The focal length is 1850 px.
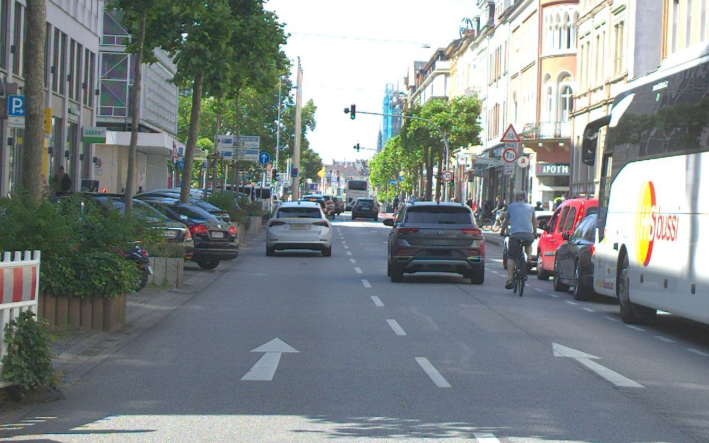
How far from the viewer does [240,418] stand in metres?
13.0

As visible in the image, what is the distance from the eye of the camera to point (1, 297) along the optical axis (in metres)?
12.9

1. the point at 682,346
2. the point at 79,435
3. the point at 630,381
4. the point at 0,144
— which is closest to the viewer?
the point at 79,435

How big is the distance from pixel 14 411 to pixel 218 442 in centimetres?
238

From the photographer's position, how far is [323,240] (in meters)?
48.7

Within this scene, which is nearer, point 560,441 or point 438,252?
point 560,441

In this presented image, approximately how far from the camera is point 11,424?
12.4 meters

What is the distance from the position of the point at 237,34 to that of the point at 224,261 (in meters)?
6.13

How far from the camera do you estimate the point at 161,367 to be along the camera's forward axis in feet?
54.7

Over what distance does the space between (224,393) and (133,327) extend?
745 cm

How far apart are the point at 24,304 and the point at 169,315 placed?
11.2 meters

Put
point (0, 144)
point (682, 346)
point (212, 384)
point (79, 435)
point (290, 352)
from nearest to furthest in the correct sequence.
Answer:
1. point (79, 435)
2. point (212, 384)
3. point (290, 352)
4. point (682, 346)
5. point (0, 144)

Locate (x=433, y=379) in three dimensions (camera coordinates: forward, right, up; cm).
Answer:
(1602, 68, -136)

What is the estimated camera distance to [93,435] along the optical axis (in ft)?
39.1

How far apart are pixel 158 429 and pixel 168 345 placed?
696 cm

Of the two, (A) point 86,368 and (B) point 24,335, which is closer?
(B) point 24,335

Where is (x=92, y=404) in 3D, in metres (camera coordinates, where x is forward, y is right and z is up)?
(13.64, -1.94, -1.35)

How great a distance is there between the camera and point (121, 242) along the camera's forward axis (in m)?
22.3

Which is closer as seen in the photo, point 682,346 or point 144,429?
point 144,429

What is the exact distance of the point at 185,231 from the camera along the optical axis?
36333 millimetres

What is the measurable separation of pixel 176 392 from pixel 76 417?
1.93 m

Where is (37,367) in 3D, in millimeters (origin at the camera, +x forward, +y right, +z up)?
(13417, -2311, -1055)

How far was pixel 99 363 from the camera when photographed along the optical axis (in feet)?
56.7
